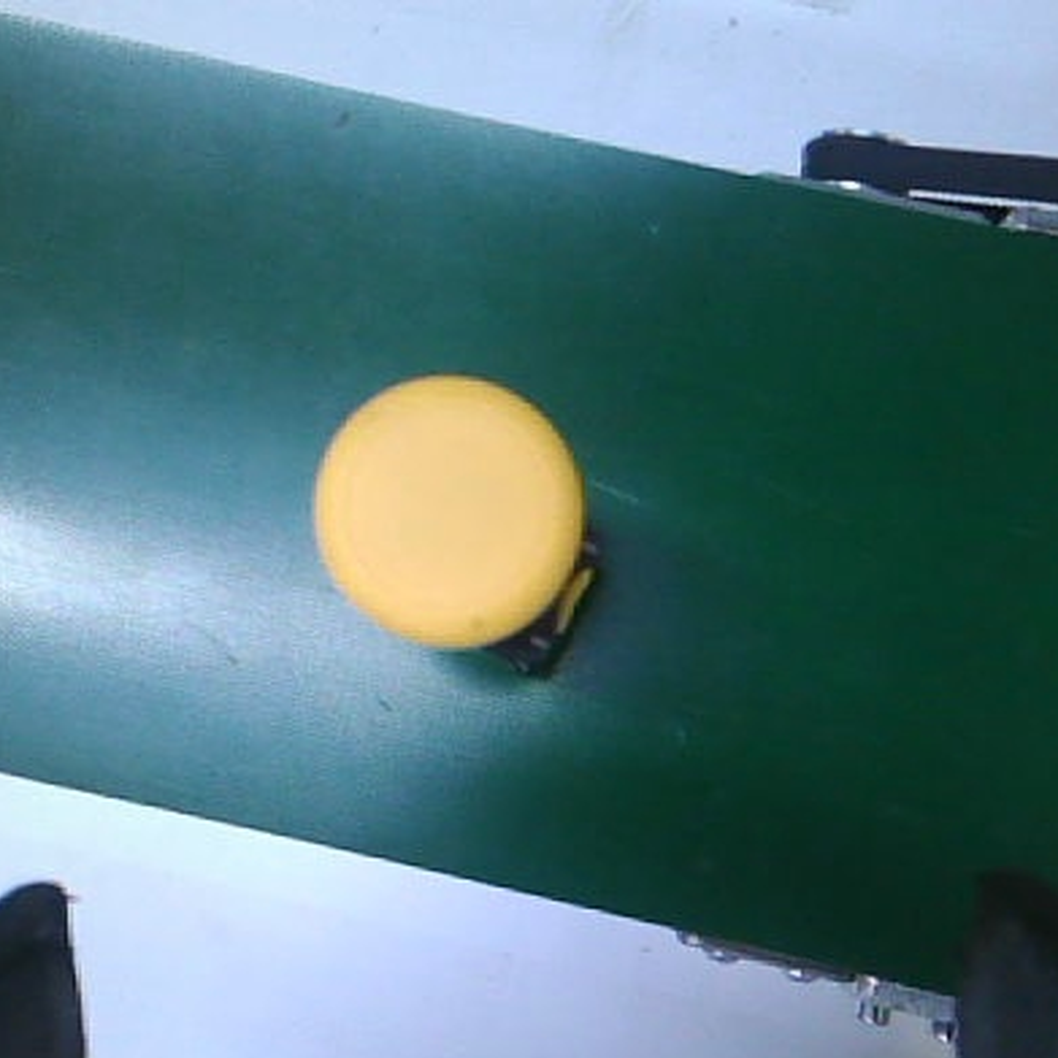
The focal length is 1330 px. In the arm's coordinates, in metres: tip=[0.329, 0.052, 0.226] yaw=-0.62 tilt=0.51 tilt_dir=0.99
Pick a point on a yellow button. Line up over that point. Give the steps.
Yellow button: at (450, 493)
Spot straight below the gripper: (567, 894)
Offset right in the image ≈ -0.013 m
Offset up in the image ≈ 0.058 m
Image right, in the arm's axes = (cos(yaw), sin(yaw)) = (cos(-0.62), sin(-0.62)) = (0.814, -0.581)
Image up, in the arm's axes = (-sin(yaw), cos(yaw)) = (0.581, 0.814)
Move = offset right × image right + offset up × image up = -0.013 × (0.814, -0.581) + 0.058 × (0.581, 0.814) = (0.023, 0.055) m
Goal = tip + move = (0.329, 0.052) + (0.023, 0.055) = (0.352, 0.107) m
Length of the move = √(0.023² + 0.055²) = 0.060 m
Lined up to begin with (within 0.02 m)? 0.060 ≥ 0.02, so no
